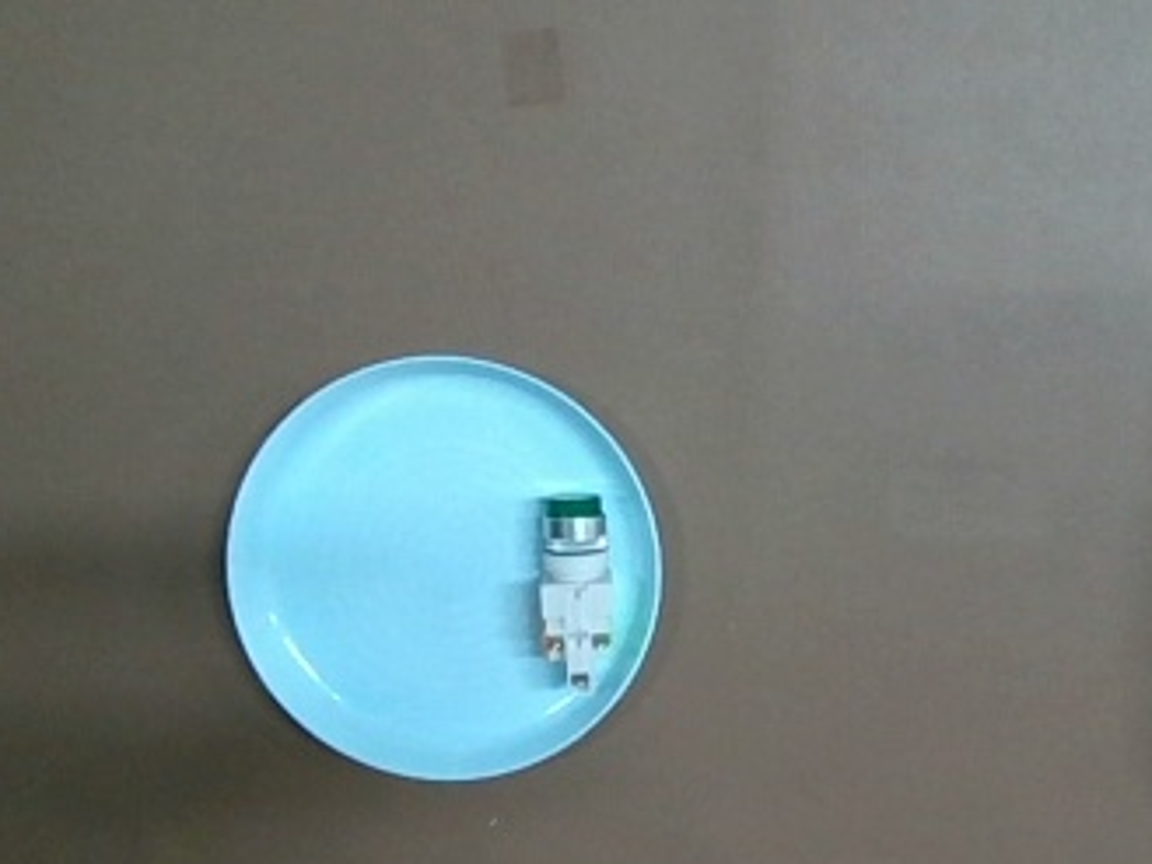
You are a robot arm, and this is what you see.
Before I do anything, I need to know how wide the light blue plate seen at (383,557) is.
About 0.185 m.
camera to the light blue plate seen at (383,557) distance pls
About 0.590 m.
